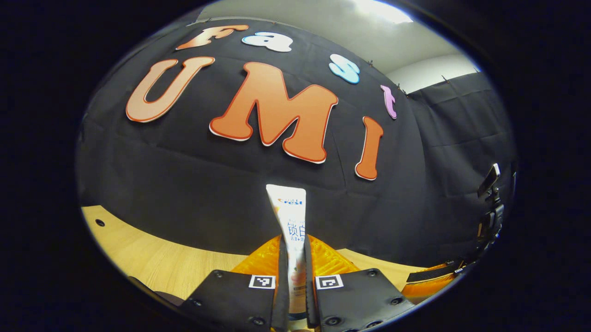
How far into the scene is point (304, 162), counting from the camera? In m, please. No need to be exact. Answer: 0.48
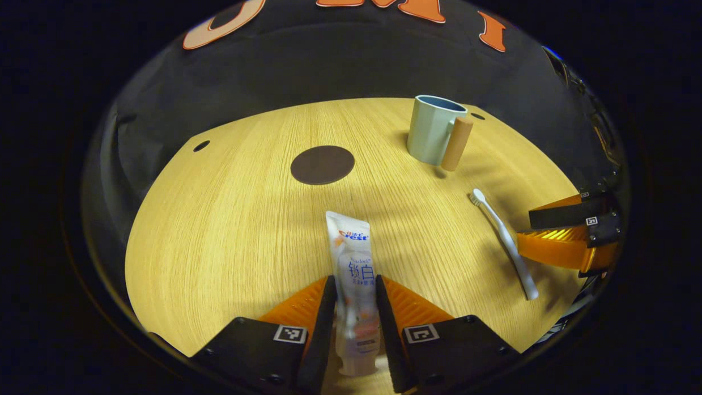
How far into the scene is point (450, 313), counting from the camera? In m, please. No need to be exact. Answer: 0.12
